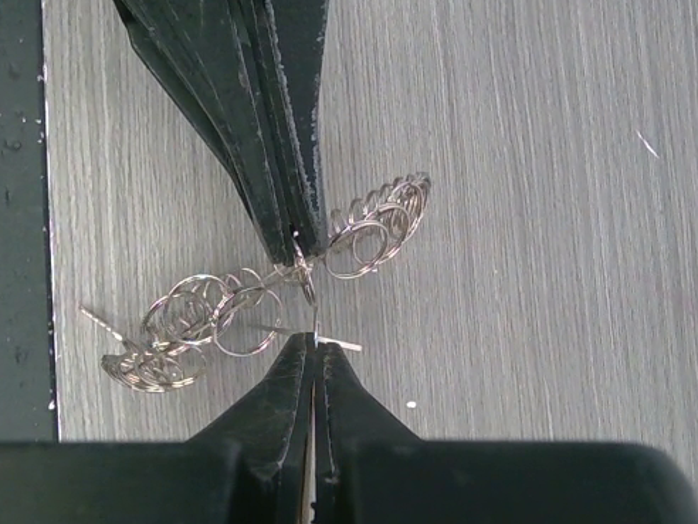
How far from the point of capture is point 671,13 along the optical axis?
40.2 centimetres

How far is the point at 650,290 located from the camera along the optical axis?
0.38 m

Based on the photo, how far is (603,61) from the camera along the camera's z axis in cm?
38.2

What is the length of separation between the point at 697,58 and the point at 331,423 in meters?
0.44

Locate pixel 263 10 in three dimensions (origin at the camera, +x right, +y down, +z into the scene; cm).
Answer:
(-1.7, -4.9, 10.9)

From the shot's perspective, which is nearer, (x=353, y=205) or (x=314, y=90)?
(x=314, y=90)

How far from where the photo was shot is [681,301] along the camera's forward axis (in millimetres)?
382

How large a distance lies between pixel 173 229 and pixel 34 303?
0.08 metres

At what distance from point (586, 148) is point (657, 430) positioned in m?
0.19

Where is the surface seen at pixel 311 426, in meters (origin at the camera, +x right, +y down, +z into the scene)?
(-0.006, 0.027, 0.090)

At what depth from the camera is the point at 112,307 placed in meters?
0.28

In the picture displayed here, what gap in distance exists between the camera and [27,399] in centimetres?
26.2

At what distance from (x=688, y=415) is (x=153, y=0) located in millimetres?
408

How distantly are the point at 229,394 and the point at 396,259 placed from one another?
121mm

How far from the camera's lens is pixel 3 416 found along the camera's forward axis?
0.26m

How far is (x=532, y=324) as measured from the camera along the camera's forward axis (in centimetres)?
34.7

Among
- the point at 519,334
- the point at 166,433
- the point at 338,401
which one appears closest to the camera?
the point at 338,401

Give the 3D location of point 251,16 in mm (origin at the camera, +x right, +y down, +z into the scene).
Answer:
(-19, -48, 109)

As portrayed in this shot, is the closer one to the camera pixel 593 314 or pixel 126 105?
pixel 126 105

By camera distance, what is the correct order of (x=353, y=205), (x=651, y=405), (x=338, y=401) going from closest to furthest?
(x=338, y=401), (x=353, y=205), (x=651, y=405)

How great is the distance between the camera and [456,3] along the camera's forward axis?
13.88 inches

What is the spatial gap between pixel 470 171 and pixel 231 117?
24.8cm

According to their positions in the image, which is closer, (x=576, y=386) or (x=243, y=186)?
(x=243, y=186)
